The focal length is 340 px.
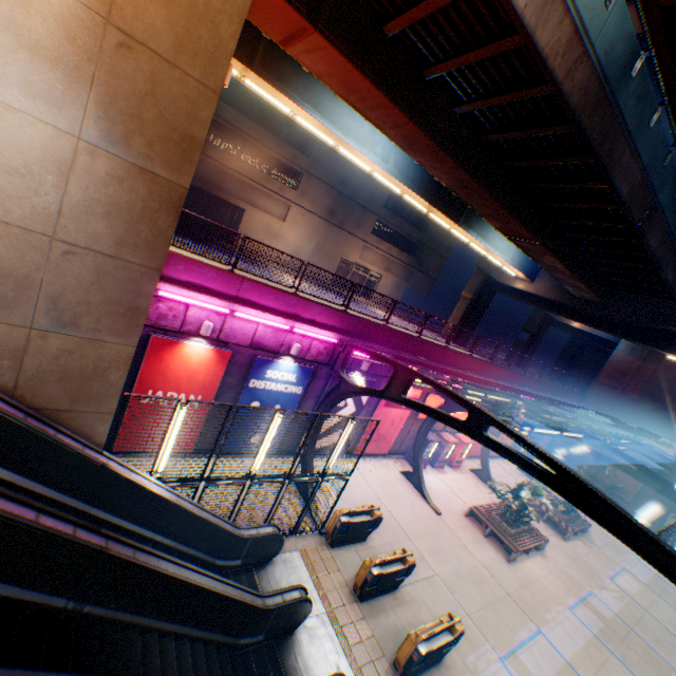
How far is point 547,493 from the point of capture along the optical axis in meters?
23.3

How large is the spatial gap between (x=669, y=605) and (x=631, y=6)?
3361cm

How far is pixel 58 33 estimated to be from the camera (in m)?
4.28

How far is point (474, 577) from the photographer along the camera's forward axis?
13523 mm

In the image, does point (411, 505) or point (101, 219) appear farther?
point (411, 505)

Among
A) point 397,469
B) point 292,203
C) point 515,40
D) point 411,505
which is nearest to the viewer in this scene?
point 515,40

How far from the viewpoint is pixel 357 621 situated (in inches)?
383

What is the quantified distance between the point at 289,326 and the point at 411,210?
32.4 meters

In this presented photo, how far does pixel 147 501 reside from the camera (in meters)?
7.24

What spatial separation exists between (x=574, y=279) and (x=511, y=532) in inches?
592

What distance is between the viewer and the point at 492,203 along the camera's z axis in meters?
14.6

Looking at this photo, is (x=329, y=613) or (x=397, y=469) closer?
(x=329, y=613)

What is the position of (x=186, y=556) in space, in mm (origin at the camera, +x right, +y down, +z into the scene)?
(-3766, 5420, 8398)

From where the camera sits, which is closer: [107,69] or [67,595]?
[107,69]

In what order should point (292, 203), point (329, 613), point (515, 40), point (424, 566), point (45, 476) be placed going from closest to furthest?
point (45, 476) → point (515, 40) → point (329, 613) → point (424, 566) → point (292, 203)

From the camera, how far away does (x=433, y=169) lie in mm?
13898

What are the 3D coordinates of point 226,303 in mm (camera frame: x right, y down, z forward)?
(-3619, -1115, 10977)

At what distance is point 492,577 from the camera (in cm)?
1398

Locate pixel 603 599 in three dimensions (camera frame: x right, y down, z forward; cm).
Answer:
(1251, 1231, 1592)

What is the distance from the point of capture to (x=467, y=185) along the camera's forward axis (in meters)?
13.9

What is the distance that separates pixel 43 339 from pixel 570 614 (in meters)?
20.2

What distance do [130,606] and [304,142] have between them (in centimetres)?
3376

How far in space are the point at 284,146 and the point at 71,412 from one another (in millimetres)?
29170
